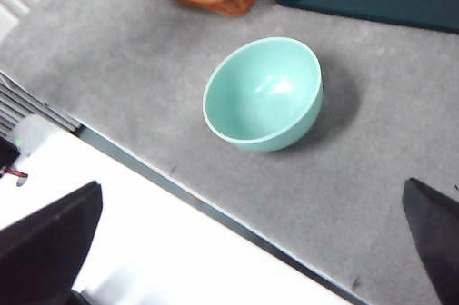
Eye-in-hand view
In which direction and by how much should the end effector translate sideways to align with the bowl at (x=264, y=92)? -> right 1.3 cm
If the gripper moves 50 cm in the direction it points, is it still short of the bowl, or not? Yes or no? -> no
